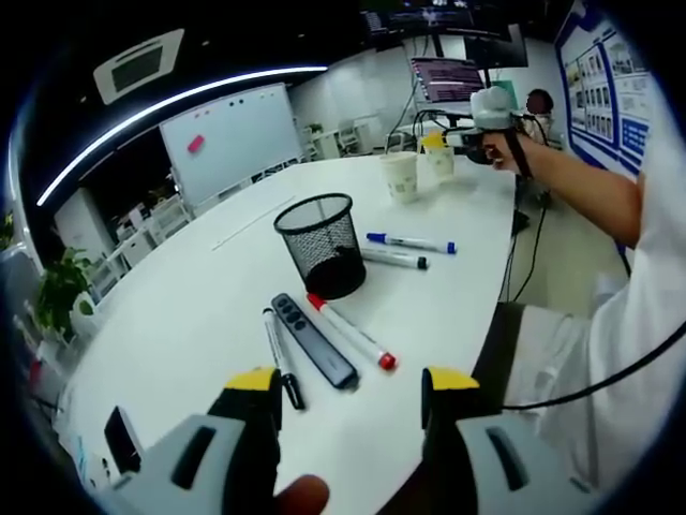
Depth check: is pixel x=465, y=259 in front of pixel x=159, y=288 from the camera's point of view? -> yes
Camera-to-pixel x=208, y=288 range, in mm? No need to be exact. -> 357
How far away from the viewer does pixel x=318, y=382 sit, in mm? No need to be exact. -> 178
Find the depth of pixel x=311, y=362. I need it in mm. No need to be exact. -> 198
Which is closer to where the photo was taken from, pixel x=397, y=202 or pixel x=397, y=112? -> pixel x=397, y=202
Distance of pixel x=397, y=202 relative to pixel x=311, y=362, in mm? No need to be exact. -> 339
